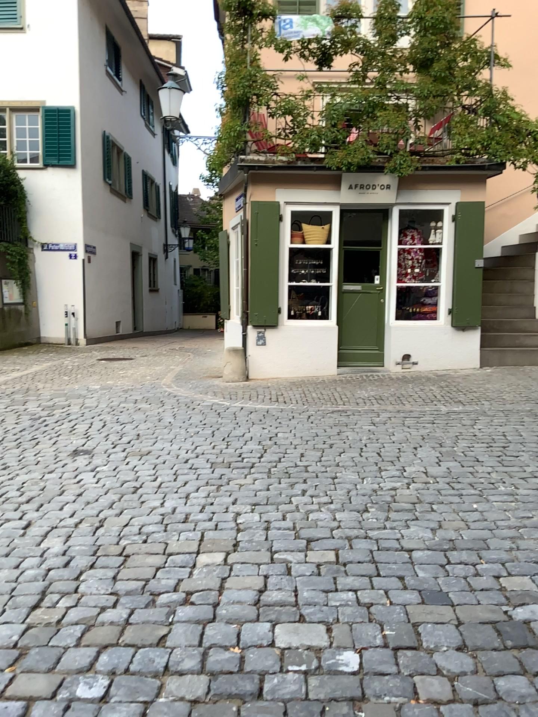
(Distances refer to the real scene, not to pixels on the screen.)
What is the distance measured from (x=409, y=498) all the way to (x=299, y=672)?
178cm

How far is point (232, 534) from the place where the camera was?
10.5 feet

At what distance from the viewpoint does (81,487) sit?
3990 mm

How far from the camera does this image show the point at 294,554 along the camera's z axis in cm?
294

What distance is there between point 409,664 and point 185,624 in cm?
88

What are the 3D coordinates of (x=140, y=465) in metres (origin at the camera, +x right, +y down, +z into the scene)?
(-0.97, 0.81, 4.45)

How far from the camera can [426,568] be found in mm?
2789

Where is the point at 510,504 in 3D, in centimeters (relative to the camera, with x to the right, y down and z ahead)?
(142, 88, 353)

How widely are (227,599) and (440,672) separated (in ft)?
3.00

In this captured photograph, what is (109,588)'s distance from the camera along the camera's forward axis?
267 cm

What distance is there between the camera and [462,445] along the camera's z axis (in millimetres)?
4781

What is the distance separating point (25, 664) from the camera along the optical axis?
7.08 feet

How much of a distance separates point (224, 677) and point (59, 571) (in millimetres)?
1165

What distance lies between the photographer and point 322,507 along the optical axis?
3.56m

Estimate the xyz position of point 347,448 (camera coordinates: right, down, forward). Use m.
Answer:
(0.62, 0.74, 4.79)

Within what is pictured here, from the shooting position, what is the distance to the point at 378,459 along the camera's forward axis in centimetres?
448
